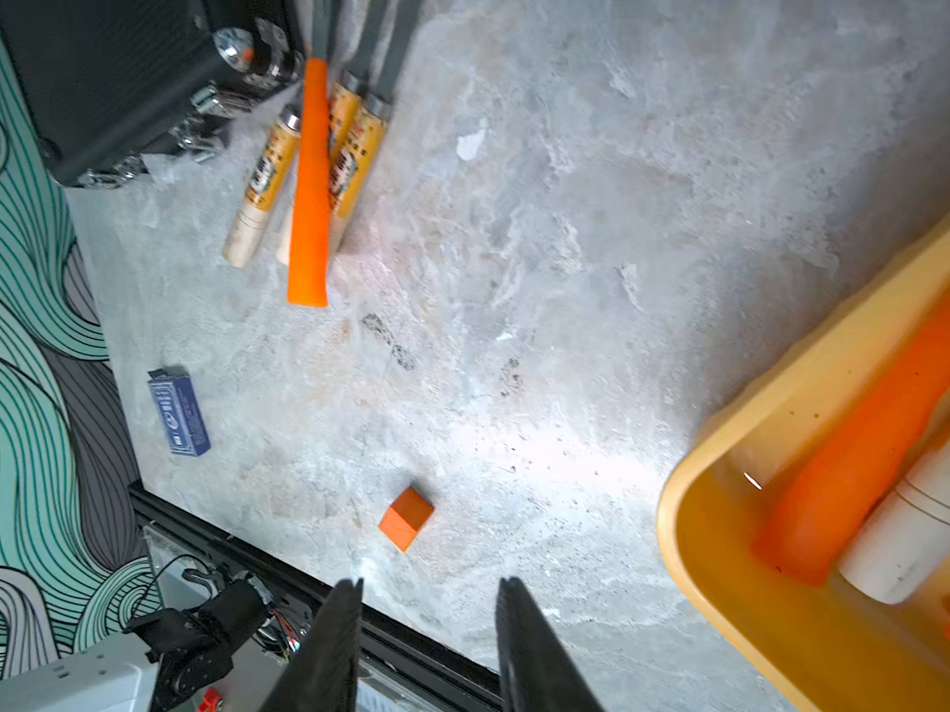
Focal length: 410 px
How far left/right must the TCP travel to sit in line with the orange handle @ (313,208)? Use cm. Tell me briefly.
The left/right gap between the gripper fingers and the orange handle @ (313,208) measures 7.5 centimeters left.
